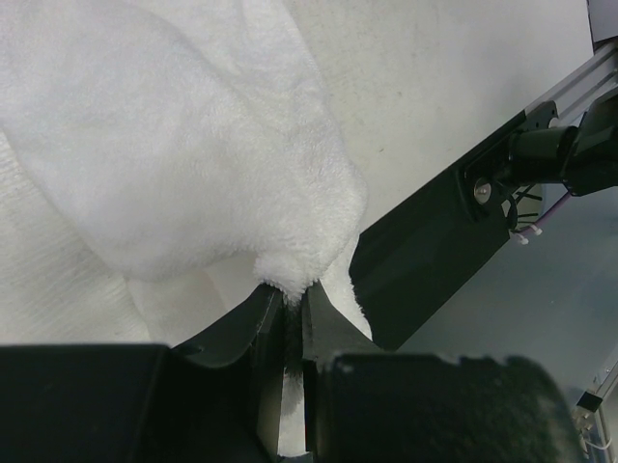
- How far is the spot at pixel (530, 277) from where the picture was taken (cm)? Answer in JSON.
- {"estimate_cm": 51.5}
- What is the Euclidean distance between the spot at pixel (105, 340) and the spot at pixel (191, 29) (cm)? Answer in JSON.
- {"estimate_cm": 21.1}
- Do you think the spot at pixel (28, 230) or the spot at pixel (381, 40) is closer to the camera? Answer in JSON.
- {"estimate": "spot at pixel (28, 230)"}
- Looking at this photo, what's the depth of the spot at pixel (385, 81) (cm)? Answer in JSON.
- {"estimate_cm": 34.8}
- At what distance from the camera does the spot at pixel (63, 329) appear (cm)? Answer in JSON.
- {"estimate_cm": 23.7}
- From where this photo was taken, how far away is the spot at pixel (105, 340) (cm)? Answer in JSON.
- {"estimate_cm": 25.1}
